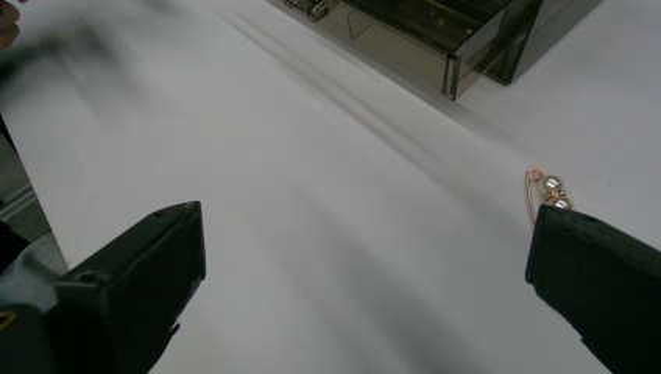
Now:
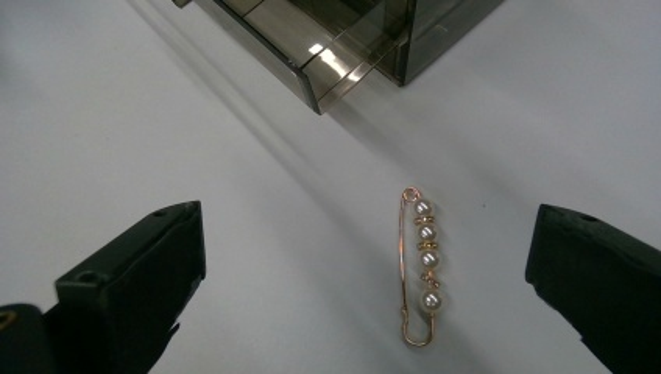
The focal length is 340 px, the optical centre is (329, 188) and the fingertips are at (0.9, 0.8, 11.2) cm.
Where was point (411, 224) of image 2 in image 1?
[539, 200]
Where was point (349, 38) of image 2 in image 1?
[482, 32]
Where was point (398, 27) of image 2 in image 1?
[513, 27]
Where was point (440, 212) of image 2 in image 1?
[567, 189]
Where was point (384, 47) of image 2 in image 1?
[500, 47]
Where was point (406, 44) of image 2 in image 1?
[523, 40]
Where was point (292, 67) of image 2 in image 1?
[443, 52]
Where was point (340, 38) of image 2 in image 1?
[477, 31]
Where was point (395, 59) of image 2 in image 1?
[504, 60]
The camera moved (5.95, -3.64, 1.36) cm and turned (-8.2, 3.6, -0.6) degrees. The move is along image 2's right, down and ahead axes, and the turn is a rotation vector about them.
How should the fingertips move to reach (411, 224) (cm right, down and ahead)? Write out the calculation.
Match in image 1: (539, 200)
Lens distortion: small
Corrected for the turn = (539, 200) rotated by (8.2, -3.6, 0.6) degrees = (512, 154)
Parallax in x = 512 − 411 = 101 px
Pixels from centre = 512 − 329 = 183 px
Depth = (focal length × move right − pixels from centre × move ahead) ÷ parallax = (340 × 5.95 − 183 × 1.36) ÷ 101 = (2023 − 248.88) ÷ 101 = 1774.12 ÷ 101 = 17.6 cm
Right of the camera = (x − centre x) × depth ÷ focal length = (411 − 329) × 17.6 ÷ 340 = 4.2 cm
Down from the camera = (y − centre y) × depth ÷ focal length = (224 − 188) × 17.6 ÷ 340 = 1.9 cm
From the fingertips = (right, down, depth) − fingertips = (4.2, 1.9, 17.6) − (0.9, 0.8, 11.2) = (3.3, 1.1, 6.4) cm
Would closing now pinch that exact spot? no
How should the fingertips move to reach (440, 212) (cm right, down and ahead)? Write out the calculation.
Match in image 1: (567, 189)
Lens distortion: small
Corrected for the turn = (567, 189) rotated by (8.2, -3.6, 0.6) degrees = (539, 143)
Parallax in x = 539 − 440 = 99 px
Pixels from centre = 539 − 329 = 210 px
Depth = (focal length × move right − pixels from centre × move ahead) ÷ parallax = (340 × 5.95 − 210 × 1.36) ÷ 99 = (2023 − 285.6) ÷ 99 = 1737.4 ÷ 99 = 17.5 cm
Right of the camera = (x − centre x) × depth ÷ focal length = (440 − 329) × 17.5 ÷ 340 = 5.7 cm
Down from the camera = (y − centre y) × depth ÷ focal length = (212 − 188) × 17.5 ÷ 340 = 1.2 cm
From the fingertips = (right, down, depth) − fingertips = (5.7, 1.2, 17.5) − (0.9, 0.8, 11.2) = (4.8, 0.4, 6.3) cm
Would closing now pinch that exact spot? no
